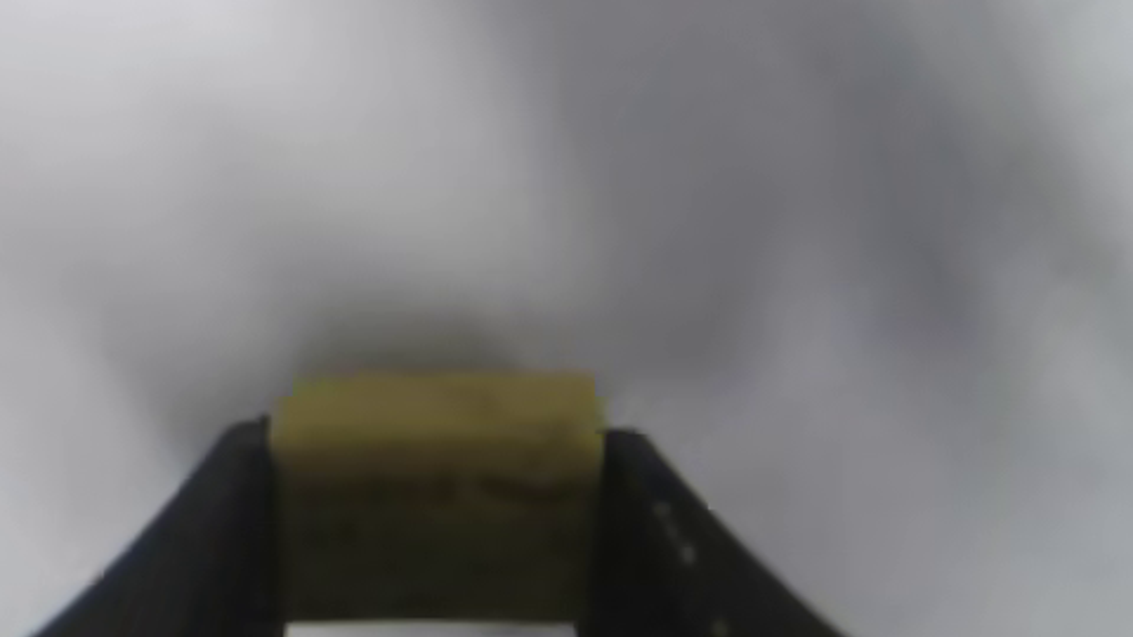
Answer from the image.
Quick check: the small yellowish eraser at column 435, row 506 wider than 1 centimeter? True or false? True.
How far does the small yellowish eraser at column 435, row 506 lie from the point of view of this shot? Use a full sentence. The range from the camera to the small yellowish eraser at column 435, row 506 is 107 millimeters.
